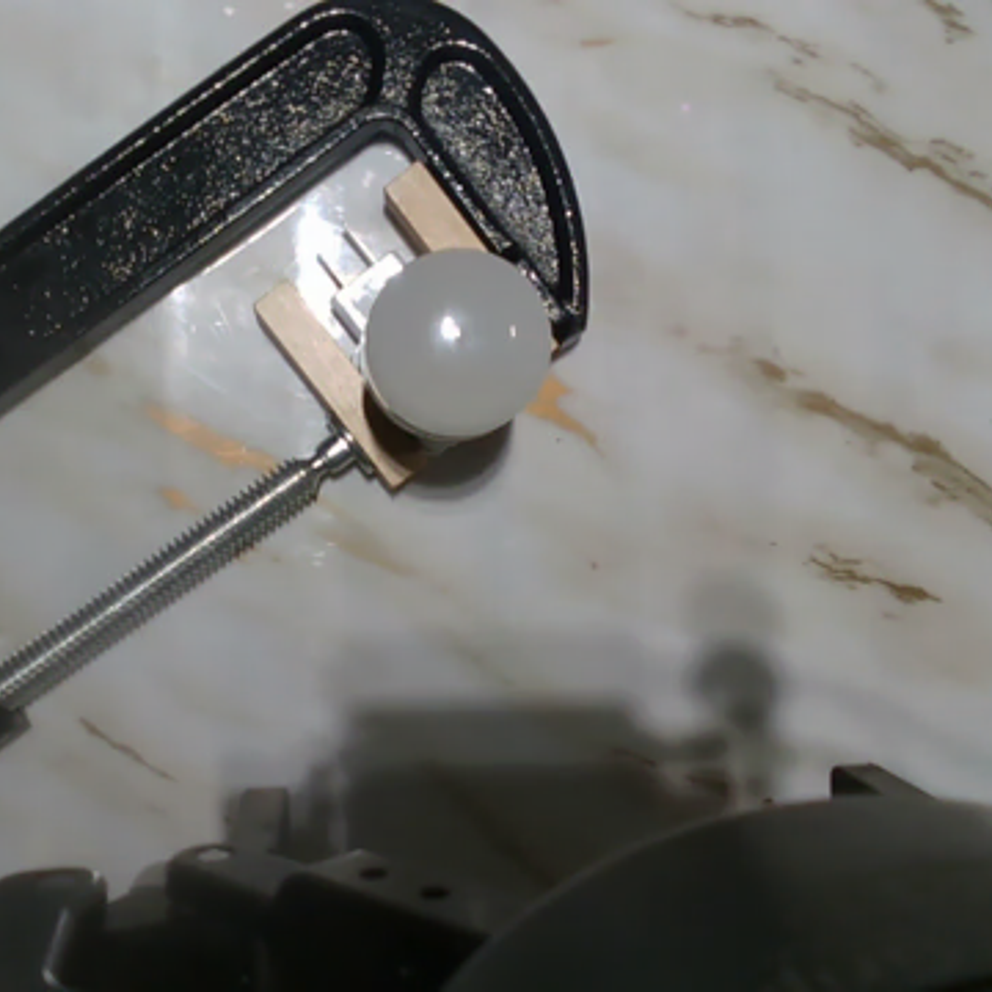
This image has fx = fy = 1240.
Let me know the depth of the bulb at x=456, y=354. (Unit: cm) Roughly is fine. 31 cm
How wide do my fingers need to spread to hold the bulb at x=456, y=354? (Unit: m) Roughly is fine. 0.05 m
